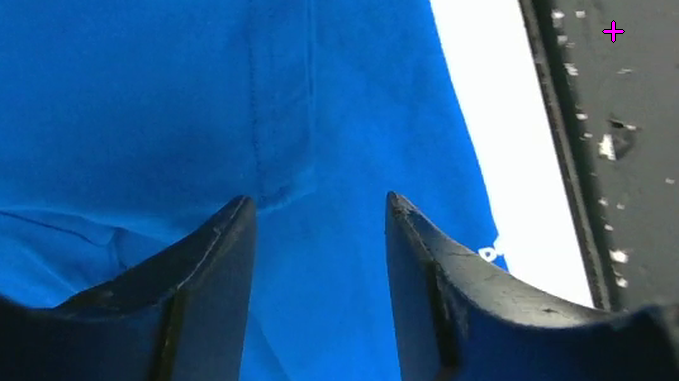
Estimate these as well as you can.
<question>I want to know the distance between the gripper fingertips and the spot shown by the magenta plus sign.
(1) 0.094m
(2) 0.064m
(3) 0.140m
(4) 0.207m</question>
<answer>(3)</answer>
